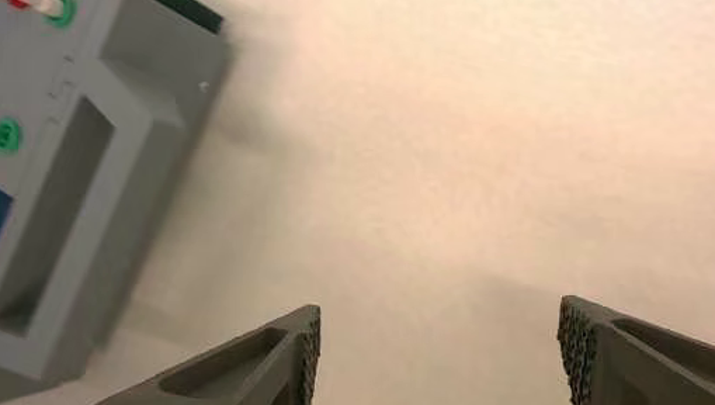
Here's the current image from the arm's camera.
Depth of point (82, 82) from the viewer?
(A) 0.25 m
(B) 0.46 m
(A) 0.25 m
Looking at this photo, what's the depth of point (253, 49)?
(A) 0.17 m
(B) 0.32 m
(B) 0.32 m
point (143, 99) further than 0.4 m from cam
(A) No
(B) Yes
(A) No
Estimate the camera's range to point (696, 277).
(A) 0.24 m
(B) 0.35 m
(A) 0.24 m
